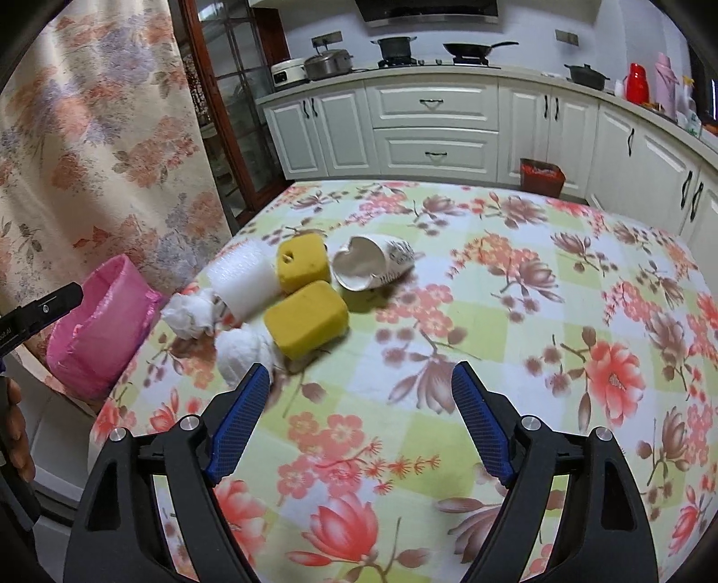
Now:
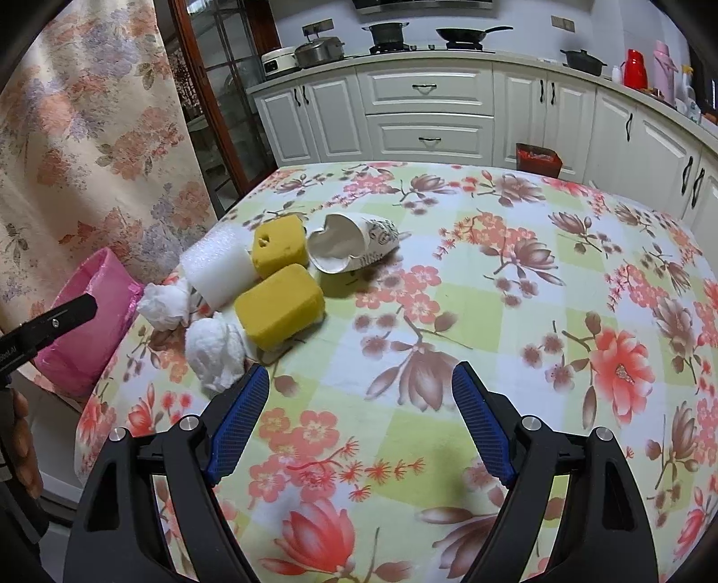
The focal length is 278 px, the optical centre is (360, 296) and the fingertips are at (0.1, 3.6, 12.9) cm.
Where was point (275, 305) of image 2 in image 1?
[303, 319]
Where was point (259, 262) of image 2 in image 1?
[285, 277]
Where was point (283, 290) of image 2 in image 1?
[310, 305]
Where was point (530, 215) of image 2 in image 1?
[533, 237]
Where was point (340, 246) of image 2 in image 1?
[363, 266]
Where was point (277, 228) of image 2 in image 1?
[300, 245]
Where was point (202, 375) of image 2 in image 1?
[233, 382]
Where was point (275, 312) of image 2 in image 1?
[304, 325]
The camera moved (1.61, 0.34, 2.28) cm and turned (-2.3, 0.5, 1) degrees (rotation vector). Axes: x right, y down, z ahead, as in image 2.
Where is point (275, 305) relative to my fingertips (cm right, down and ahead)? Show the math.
Same point in image 1: (303, 319)
Lens distortion: too large to triangulate
Depth ≈ 20.2 cm
Right of the camera ≈ -6.5 cm
Down from the camera ≈ 0.7 cm
Offset = (right, down, depth) − fingertips = (-6.5, 0.7, 20.2) − (0.1, 3.6, 12.9) = (-6.6, -2.9, 7.3) cm
Between the fingers? no
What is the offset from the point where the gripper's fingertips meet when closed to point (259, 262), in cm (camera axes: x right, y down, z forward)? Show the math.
Same point in image 1: (285, 277)
Lens distortion: too large to triangulate
Depth ≈ 24.5 cm
Right of the camera ≈ -9.4 cm
Down from the camera ≈ -3.2 cm
Offset = (right, down, depth) − fingertips = (-9.4, -3.2, 24.5) − (0.1, 3.6, 12.9) = (-9.5, -6.8, 11.6) cm
Between the fingers? no
